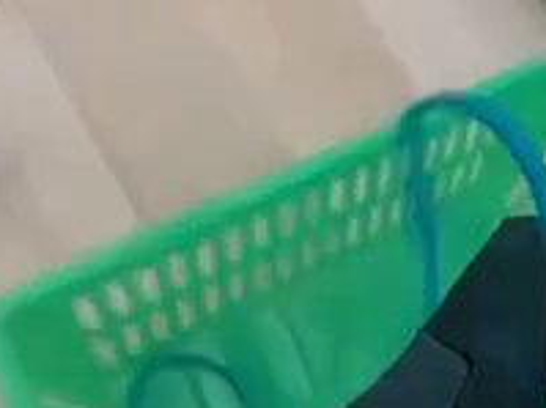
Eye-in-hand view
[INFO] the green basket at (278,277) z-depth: 9.9 inches.
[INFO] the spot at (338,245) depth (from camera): 10.0 inches.
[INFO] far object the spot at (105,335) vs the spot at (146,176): The spot at (146,176).
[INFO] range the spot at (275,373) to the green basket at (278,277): 1.0 inches.
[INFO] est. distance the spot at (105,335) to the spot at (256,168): 2.8 inches.
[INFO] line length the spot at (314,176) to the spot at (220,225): 0.9 inches.
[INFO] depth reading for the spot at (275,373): 9.9 inches.
